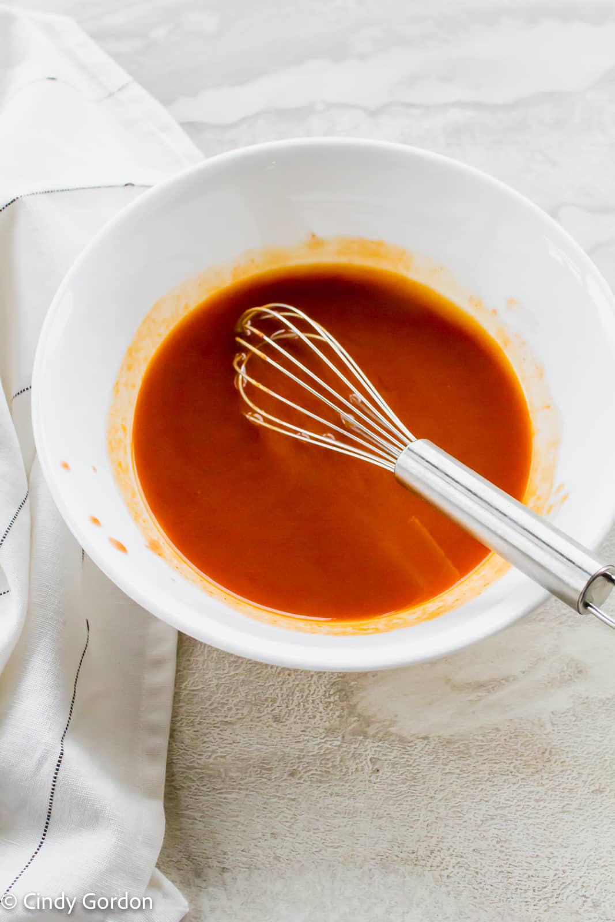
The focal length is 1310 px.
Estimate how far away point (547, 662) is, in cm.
54.5
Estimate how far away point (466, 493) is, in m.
0.466
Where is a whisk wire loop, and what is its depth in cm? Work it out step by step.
Pixel: (346, 410)
Edge pixels: (241, 317), (396, 457)
Span in the image = sqrt((396 - 241)^2 + (457 - 317)^2) = 209 px
Physical span ≈ 8.8 cm
Distance from the camera = focal length * physical span / span in the image = 1310 * 8.8 / 209 = 55.2 cm
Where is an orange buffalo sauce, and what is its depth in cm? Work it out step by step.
Pixel: (310, 488)
Edge pixels: (147, 500), (520, 392)
Span in the image = sqrt((520 - 147)^2 + (500 - 392)^2) = 388 px
Physical span ≈ 15.9 cm
Distance from the camera = focal length * physical span / span in the image = 1310 * 15.9 / 388 = 53.7 cm
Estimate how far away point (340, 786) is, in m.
0.529
